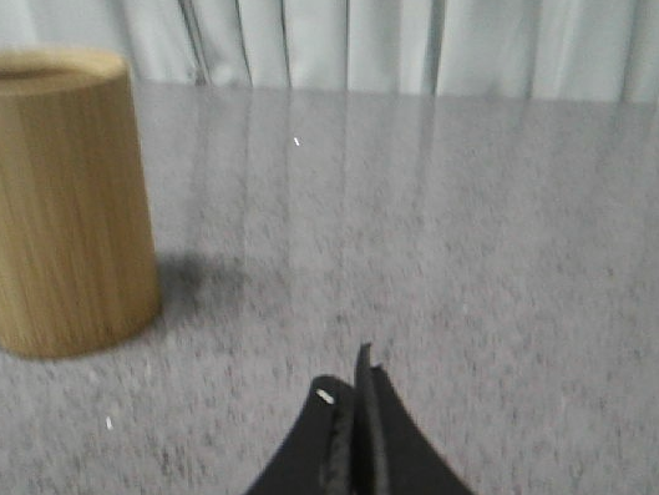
> What's the extra depth of the surface at (558, 60) beyond the bamboo cylinder seen at (52, 198) in m? Digits only.
0.453
> Next, the distance between the bamboo cylinder seen at (52, 198) and the surface at (411, 317). Measure in m. Digits only.
0.179
> How far is the surface at (329, 363) located from the surface at (558, 60) in m? Digits only.
0.561
